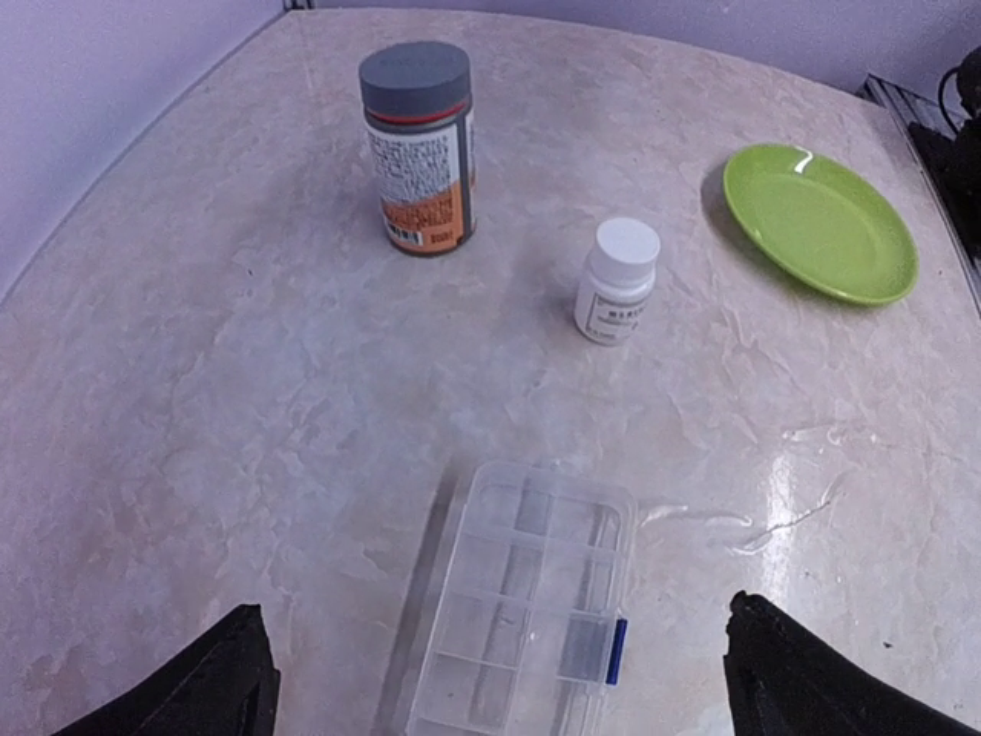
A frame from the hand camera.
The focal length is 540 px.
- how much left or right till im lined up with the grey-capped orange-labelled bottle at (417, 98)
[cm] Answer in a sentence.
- The side offset from the fingertips to the grey-capped orange-labelled bottle at (417, 98) works out to 3.2 cm left.
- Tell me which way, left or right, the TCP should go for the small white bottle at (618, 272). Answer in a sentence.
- The small white bottle at (618, 272) lies to the gripper's right.
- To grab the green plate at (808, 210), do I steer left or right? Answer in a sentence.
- To line up with the green plate at (808, 210), the gripper must shift right.
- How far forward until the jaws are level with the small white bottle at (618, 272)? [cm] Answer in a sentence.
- Only counting the approach direction, the small white bottle at (618, 272) is forward of the fingertip plane by 15.5 cm.
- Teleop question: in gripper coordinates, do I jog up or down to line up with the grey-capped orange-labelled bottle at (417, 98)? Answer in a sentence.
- For pointing at the grey-capped orange-labelled bottle at (417, 98), the required vertical shift in the gripper's own frame is up.
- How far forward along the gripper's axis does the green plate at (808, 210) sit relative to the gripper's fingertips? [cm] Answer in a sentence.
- The gripper's remaining advance to be level with the green plate at (808, 210) is 27.2 cm.
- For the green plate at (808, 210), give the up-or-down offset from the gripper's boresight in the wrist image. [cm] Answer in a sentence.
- In the end effector frame, the vertical misalignment between the approach axis and the green plate at (808, 210) is 4.5 cm up.
